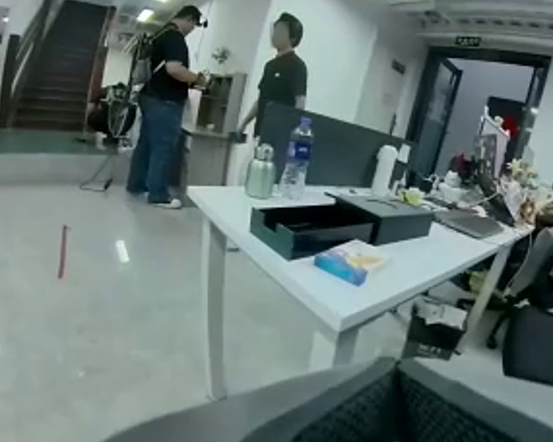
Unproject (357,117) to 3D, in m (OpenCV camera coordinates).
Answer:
(0.959, -1.327, 3.489)

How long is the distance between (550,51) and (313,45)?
2.97 meters

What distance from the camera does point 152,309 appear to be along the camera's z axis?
1476 mm

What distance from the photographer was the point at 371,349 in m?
1.33

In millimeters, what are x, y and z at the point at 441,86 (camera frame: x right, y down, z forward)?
(2318, -2096, 3646)

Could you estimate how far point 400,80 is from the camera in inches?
143.83

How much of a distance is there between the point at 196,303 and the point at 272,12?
97.61 inches

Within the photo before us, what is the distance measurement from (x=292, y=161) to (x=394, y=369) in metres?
0.75

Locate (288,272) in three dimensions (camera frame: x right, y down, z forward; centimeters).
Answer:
(1.5, 7.6, 44.2)

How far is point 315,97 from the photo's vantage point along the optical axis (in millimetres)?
3048

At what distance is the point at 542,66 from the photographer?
2.36m

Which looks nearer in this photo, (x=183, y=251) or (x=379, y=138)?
(x=379, y=138)

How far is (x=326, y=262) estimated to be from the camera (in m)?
0.45

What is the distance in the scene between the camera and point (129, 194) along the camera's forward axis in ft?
9.78

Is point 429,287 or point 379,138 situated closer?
point 429,287

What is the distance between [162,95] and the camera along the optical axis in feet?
8.18

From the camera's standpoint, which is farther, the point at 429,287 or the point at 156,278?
the point at 156,278

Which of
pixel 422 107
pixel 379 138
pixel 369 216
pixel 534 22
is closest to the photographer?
pixel 369 216

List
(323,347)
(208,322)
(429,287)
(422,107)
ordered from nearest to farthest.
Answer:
(323,347)
(429,287)
(208,322)
(422,107)

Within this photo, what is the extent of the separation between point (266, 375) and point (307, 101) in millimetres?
2664

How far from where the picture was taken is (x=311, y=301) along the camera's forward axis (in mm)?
390

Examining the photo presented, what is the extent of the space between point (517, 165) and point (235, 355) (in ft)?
7.63

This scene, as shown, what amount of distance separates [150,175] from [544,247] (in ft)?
10.06
